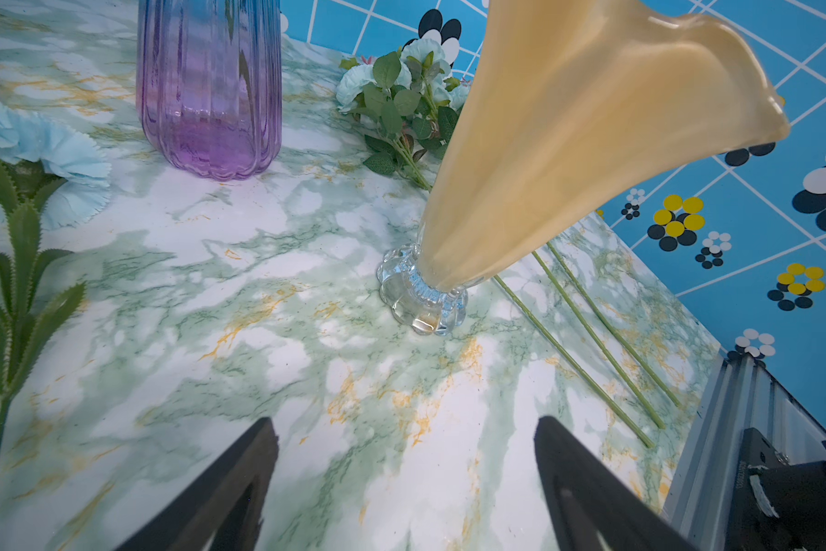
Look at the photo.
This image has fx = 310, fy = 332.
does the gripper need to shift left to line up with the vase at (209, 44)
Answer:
Yes
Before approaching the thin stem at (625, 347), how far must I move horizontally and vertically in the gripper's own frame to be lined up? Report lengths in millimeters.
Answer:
288 mm right / 185 mm down
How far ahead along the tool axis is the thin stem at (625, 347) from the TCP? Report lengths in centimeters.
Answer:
24.1 cm
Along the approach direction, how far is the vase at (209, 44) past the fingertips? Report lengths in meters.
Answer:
0.192 m
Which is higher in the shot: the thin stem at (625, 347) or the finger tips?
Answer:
The thin stem at (625, 347)
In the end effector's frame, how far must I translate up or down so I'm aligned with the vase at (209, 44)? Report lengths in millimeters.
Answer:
116 mm up
